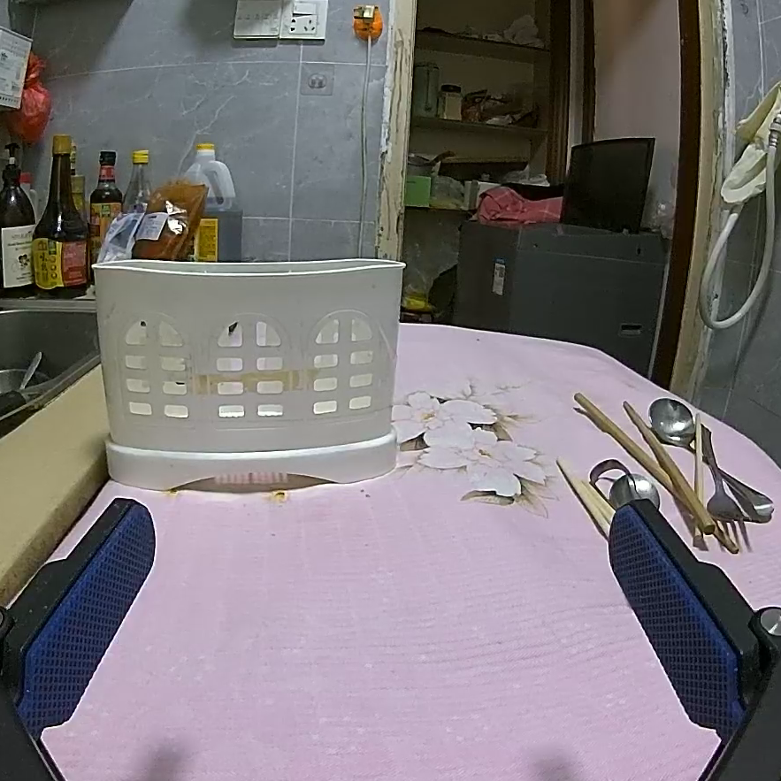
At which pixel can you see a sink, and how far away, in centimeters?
column 3, row 346, 69 centimeters
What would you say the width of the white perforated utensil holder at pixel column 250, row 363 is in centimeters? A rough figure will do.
12 centimeters
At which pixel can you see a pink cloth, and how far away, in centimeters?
column 390, row 638, 19 centimeters
